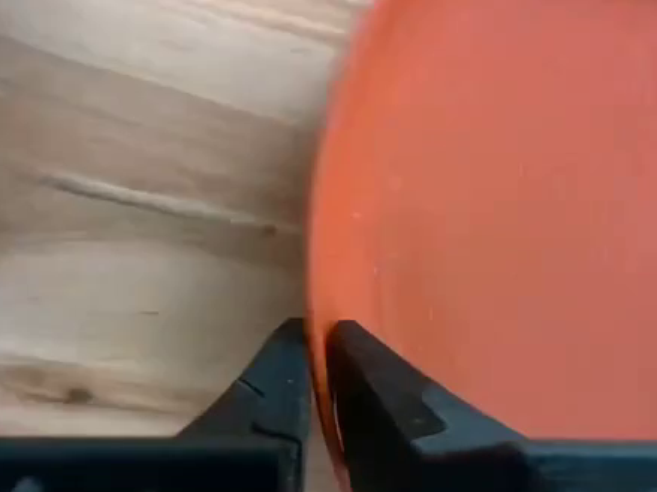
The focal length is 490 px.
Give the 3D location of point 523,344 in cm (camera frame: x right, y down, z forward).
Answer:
(4.9, 2.5, 12.7)

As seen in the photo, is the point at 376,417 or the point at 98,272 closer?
the point at 376,417

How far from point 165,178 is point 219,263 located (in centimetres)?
2.4

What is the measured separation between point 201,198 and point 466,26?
0.073 metres

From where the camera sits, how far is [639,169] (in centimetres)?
13.3

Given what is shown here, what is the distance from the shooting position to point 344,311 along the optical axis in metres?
0.107

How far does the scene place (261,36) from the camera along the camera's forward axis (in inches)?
4.53

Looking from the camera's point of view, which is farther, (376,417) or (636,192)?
(636,192)

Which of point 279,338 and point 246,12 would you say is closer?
point 279,338

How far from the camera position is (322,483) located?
0.132 metres

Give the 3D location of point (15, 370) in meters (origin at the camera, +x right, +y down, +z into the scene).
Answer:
(-0.077, 0.031, 0.111)

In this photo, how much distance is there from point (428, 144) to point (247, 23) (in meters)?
0.051

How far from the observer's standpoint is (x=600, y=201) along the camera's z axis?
0.131 m

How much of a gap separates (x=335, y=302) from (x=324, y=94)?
0.051 meters

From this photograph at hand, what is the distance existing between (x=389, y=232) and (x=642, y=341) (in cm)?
8.0

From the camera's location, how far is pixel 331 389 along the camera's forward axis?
93mm

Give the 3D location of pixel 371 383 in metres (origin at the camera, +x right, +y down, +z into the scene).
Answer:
(0.006, 0.021, 0.073)

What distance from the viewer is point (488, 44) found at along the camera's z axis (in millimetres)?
116

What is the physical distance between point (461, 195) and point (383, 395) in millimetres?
64

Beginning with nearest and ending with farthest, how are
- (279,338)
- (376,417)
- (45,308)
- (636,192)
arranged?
(376,417) → (279,338) → (45,308) → (636,192)

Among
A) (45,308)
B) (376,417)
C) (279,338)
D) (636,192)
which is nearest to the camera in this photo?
(376,417)

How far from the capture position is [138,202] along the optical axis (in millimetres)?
113

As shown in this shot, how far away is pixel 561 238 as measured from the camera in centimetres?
12.8
